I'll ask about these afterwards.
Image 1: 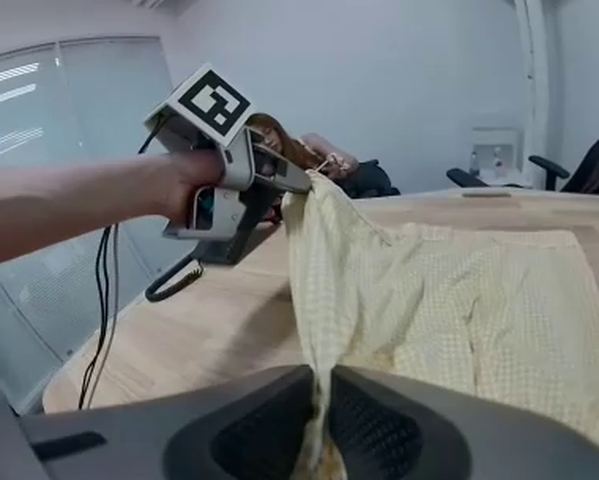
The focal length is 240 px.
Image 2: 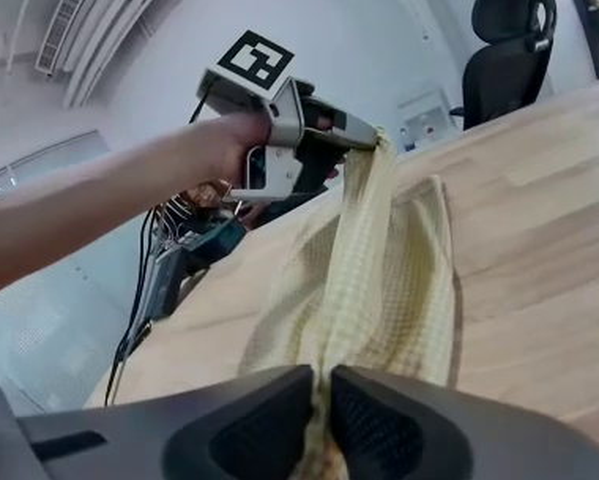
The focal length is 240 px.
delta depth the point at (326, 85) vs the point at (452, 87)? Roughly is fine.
518 millimetres.

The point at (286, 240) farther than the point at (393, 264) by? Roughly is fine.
275 millimetres.

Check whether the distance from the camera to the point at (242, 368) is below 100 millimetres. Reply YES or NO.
NO.

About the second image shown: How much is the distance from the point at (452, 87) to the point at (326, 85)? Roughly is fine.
918 millimetres.

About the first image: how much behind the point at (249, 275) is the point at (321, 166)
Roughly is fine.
763 millimetres.

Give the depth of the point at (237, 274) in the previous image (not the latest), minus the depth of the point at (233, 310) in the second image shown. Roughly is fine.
73 millimetres.

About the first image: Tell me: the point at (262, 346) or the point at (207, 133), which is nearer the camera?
The point at (207, 133).

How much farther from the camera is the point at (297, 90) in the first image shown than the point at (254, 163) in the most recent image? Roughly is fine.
1606 millimetres.

